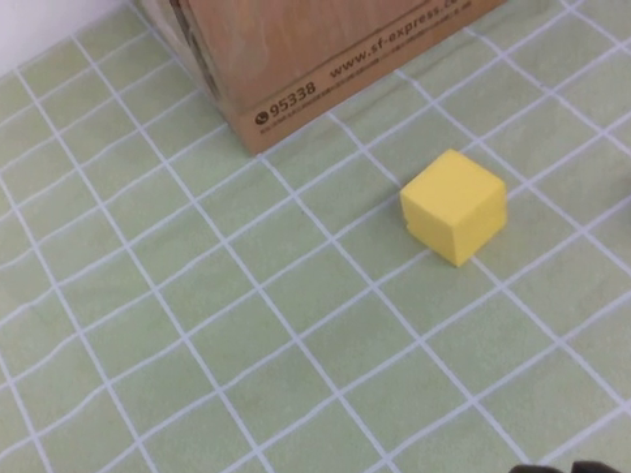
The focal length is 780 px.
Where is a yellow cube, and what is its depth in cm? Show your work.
Location: (455, 201)
Edge pixels: (419, 239), (489, 173)
Apparent size = sqrt((489 - 419)^2 + (239 - 173)^2) = 96 px
Real size ≈ 4.8 cm
Distance = focal length * real size / apparent size = 780 * 4.8 / 96 = 39.0 cm
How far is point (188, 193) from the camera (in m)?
0.481
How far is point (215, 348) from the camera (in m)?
0.419
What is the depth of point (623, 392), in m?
0.350
